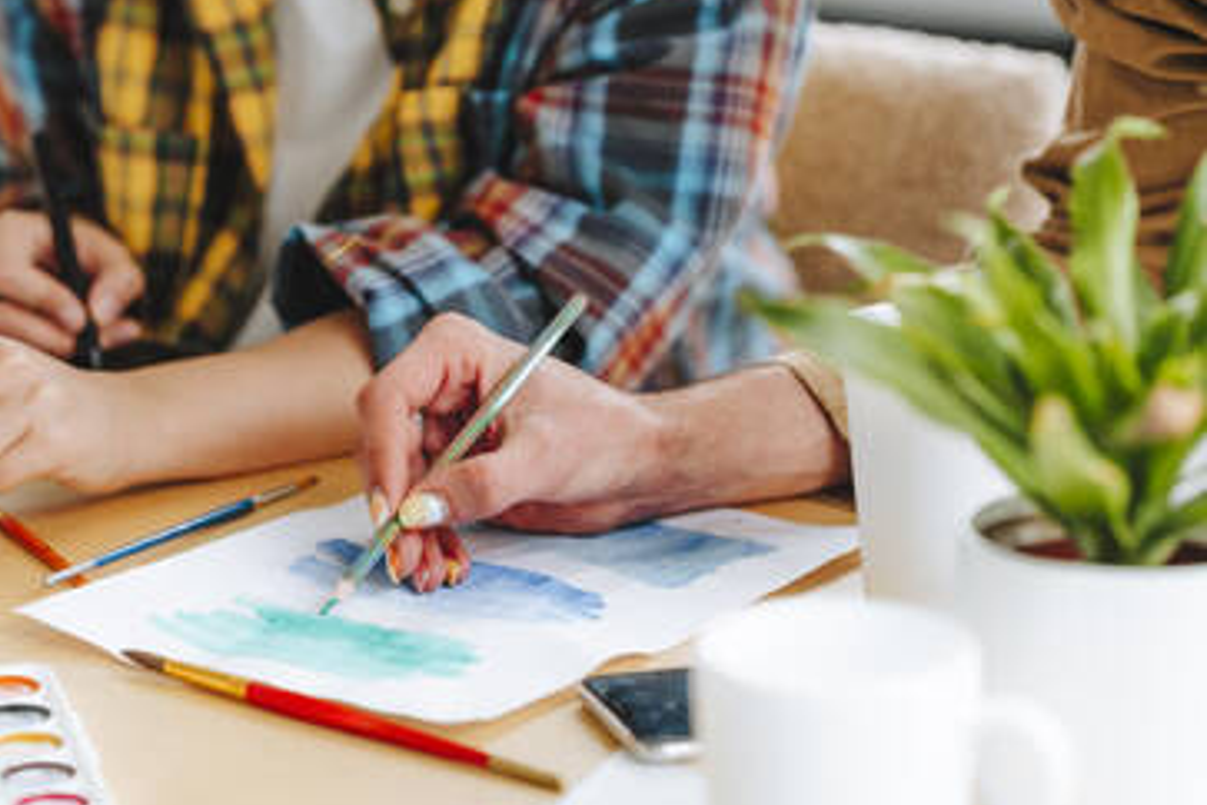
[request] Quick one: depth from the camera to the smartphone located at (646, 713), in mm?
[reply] 1261 millimetres
